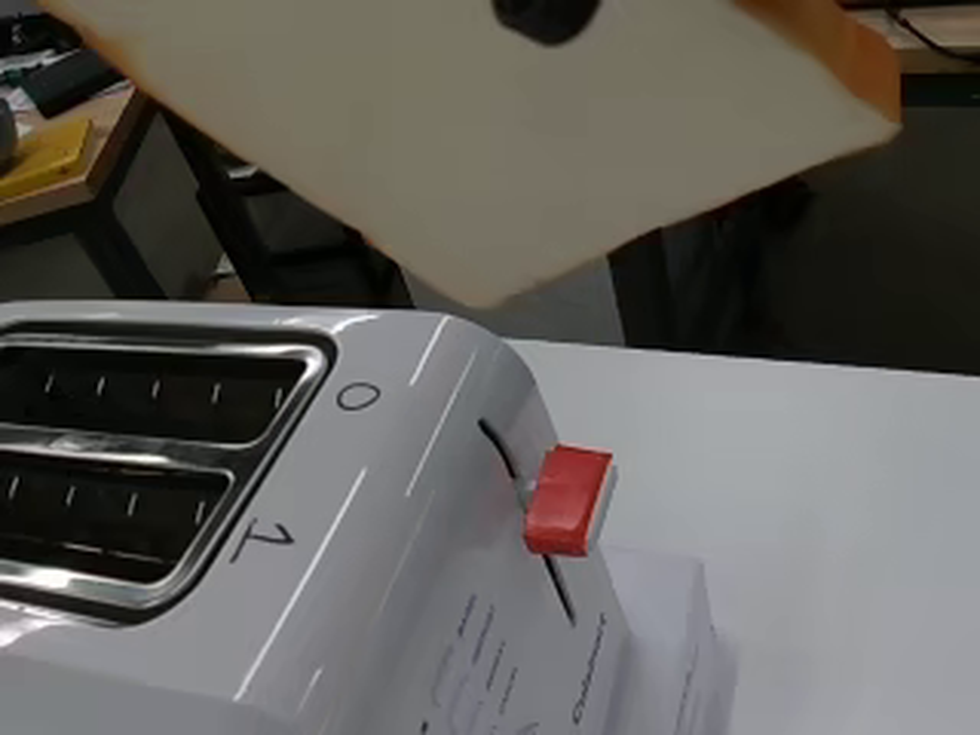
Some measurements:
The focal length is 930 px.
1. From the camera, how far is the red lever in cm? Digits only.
27.9
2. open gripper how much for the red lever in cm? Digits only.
2.1
